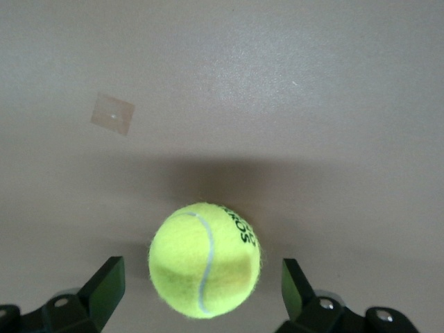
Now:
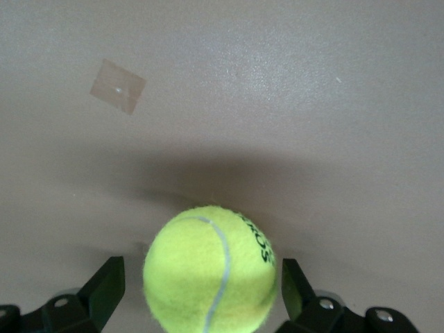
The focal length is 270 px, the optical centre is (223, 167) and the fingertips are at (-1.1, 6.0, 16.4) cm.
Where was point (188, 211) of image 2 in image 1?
[180, 209]
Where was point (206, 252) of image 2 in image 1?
[193, 238]
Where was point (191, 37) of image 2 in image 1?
[167, 64]
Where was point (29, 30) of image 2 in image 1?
[36, 77]
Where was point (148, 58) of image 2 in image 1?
[134, 87]
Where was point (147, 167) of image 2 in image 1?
[144, 176]
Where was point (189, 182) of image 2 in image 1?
[180, 186]
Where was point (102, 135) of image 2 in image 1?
[104, 155]
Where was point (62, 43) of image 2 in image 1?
[63, 84]
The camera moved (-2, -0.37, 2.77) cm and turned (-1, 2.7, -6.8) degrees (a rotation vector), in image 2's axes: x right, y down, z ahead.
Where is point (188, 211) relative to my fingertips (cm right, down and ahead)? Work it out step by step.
In image 1: (180, 209)
Lens distortion: small
With the camera's turn undone = (180, 209) rotated by (1, -2.7, 6.8) degrees = (163, 198)
Parallax in x = 163 − 188 = -25 px
Pixels from centre = 163 − 223 = -60 px
Depth = (focal length × move right − pixels from centre × move ahead) ÷ parallax = (270 × (-2) − (-60) × 2.77) ÷ (-25) = (-540 − (-166.2)) ÷ (-25) = -373.8 ÷ (-25) = 15.0 cm
Right of the camera = (x − centre x) × depth ÷ focal length = (188 − 223) × 15.0 ÷ 270 = -1.9 cm
Down from the camera = (y − centre y) × depth ÷ focal length = (211 − 167) × 15.0 ÷ 270 = 2.4 cm
From the fingertips = (right, down, depth) − fingertips = (-1.9, 2.4, 15.0) − (-1.1, 6.0, 16.4) = (-0.8, -3.6, -1.4) cm
Between the fingers? no
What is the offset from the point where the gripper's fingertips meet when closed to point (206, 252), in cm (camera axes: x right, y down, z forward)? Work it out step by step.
In image 1: (193, 238)
Lens distortion: small
With the camera's turn undone = (193, 238) rotated by (1, -2.7, 6.8) degrees = (172, 229)
Parallax in x = 172 − 206 = -34 px
Pixels from centre = 172 − 223 = -51 px
Depth = (focal length × move right − pixels from centre × move ahead) ÷ parallax = (270 × (-2) − (-51) × 2.77) ÷ (-34) = (-540 − (-141.27)) ÷ (-34) = -398.73 ÷ (-34) = 11.7 cm
Right of the camera = (x − centre x) × depth ÷ focal length = (206 − 223) × 11.7 ÷ 270 = -0.7 cm
Down from the camera = (y − centre y) × depth ÷ focal length = (252 − 167) × 11.7 ÷ 270 = 3.7 cm
From the fingertips = (right, down, depth) − fingertips = (-0.7, 3.7, 11.7) − (-1.1, 6.0, 16.4) = (0.4, -2.3, -4.7) cm
Between the fingers? no
